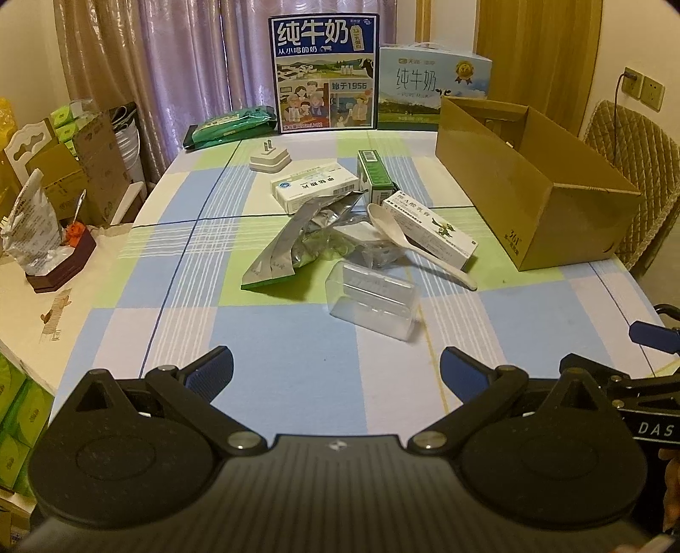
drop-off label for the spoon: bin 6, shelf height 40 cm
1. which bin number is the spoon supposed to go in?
the spoon goes in bin 6.
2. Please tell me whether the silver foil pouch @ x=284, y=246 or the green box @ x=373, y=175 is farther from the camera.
the green box
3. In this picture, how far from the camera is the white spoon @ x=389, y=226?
35.3 cm
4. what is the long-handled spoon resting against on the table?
the spoon is lying against a white box with dark printing and the crumpled packaging.
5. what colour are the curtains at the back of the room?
the curtains are a pale purple.
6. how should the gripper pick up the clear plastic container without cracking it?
grip its sides gently
